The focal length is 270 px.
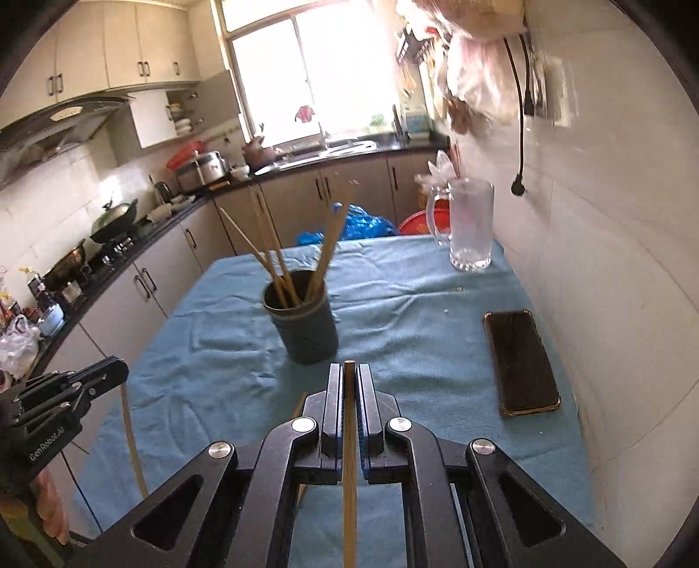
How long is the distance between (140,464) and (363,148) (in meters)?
1.64

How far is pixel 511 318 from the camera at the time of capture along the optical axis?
1.083 ft

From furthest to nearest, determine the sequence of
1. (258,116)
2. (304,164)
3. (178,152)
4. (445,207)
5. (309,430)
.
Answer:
(258,116), (178,152), (304,164), (445,207), (309,430)

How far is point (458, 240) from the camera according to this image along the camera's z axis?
439 mm

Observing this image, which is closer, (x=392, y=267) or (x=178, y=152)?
(x=392, y=267)

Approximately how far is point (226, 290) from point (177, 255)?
93.2 cm

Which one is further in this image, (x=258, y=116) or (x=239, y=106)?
(x=258, y=116)

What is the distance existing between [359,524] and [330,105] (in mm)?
2155

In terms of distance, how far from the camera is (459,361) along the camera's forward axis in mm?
312

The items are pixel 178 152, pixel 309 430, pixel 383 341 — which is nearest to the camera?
pixel 309 430

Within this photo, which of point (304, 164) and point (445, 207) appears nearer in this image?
point (445, 207)

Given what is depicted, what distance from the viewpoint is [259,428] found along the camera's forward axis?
0.29m

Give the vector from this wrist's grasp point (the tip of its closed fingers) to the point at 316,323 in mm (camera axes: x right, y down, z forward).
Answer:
(-35, -11, 189)

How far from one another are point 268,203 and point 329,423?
5.283 feet

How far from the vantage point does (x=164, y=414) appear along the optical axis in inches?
12.37

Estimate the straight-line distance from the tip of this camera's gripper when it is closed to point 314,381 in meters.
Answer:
0.22

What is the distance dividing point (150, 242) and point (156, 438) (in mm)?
1108

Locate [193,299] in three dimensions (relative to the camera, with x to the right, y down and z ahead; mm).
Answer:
(-353, -5, 555)

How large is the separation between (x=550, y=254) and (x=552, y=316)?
13.7 centimetres

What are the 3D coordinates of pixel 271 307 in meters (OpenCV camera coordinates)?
(-0.092, 0.007, 0.329)

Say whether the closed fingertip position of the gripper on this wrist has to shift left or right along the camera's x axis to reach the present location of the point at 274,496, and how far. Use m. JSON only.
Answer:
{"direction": "left", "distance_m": 0.018}

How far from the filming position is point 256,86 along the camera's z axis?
149.9cm

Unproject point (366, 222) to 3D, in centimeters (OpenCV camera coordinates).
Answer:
(6.9, -25.7, 84.1)

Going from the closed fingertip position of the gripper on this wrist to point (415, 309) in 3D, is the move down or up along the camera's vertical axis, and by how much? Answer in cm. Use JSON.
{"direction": "up", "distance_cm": 2.6}

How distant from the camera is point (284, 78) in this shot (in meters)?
1.46

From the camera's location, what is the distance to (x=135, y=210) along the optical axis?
3.389 ft

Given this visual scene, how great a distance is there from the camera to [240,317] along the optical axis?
1.532 ft
